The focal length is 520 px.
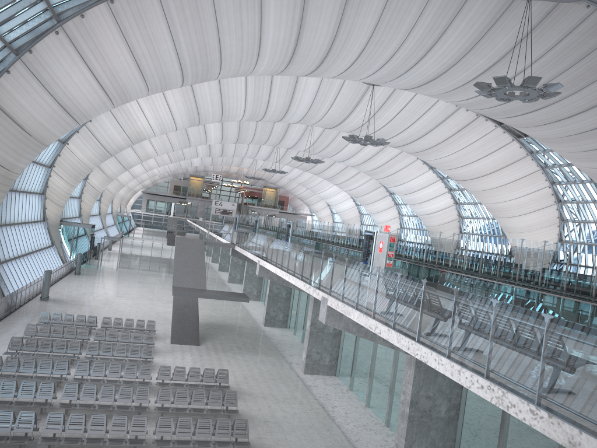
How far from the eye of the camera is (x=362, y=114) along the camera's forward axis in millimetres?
47624

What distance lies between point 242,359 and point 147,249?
94.1ft

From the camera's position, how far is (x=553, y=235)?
53.8m

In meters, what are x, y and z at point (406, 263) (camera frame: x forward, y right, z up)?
(19.71, 4.10, -1.52)

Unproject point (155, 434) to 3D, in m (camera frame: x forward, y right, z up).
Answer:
(14.19, -3.93, -5.78)

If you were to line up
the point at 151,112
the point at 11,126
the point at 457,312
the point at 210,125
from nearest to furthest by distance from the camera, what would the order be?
the point at 457,312
the point at 11,126
the point at 151,112
the point at 210,125

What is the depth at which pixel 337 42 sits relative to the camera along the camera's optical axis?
92.4ft

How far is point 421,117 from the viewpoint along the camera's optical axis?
4717 centimetres

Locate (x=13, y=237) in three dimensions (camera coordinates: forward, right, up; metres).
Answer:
(33.80, -18.62, -0.90)

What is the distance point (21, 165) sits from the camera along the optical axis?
1084 inches

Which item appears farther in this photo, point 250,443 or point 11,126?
point 11,126

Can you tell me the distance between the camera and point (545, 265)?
14.7 metres

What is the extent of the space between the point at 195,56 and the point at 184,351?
15.0 m

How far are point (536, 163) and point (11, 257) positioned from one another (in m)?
44.6

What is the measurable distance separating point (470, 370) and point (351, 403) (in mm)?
14388

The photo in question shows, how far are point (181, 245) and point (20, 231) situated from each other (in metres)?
13.7

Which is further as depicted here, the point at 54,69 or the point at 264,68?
the point at 264,68

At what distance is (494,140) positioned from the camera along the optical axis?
1901 inches

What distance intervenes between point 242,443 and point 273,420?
3157 mm

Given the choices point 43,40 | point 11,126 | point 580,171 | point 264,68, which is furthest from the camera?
point 580,171

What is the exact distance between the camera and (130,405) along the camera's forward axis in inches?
639

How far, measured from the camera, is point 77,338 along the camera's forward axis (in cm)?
2277

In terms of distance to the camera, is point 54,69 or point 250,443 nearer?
point 250,443
